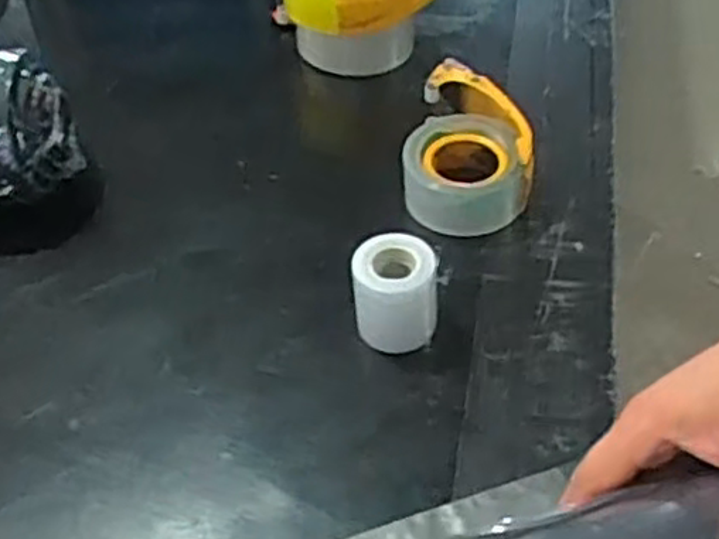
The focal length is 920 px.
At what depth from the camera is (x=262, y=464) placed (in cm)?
62.5

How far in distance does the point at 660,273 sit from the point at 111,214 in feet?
4.976

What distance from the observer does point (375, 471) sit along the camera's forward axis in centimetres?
61.3

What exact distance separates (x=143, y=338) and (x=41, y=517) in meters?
0.155

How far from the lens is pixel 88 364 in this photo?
697 mm

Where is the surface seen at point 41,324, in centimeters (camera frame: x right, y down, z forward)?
(-24.5, 4.3, 72.7)

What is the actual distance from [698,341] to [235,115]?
1439 mm

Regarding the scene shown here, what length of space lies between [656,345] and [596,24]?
3.683 ft

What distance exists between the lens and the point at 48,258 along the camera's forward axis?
0.792 meters

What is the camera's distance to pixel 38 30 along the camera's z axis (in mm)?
1138

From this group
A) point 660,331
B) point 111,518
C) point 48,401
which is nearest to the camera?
point 111,518

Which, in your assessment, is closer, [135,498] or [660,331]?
[135,498]

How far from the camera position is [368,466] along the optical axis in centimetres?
61.7

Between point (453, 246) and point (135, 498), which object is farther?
point (453, 246)

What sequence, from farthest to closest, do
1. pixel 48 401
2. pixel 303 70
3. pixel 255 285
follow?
pixel 303 70, pixel 255 285, pixel 48 401

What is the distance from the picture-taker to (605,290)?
723mm

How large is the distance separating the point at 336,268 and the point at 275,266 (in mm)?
51

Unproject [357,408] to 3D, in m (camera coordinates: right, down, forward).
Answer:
(-0.001, 0.099, 0.658)

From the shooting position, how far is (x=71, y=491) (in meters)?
0.624

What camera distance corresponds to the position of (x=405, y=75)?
0.945 meters

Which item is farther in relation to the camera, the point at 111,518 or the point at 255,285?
the point at 255,285

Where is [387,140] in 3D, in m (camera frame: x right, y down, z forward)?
(0.026, -0.121, 0.864)

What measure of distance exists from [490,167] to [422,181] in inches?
3.57
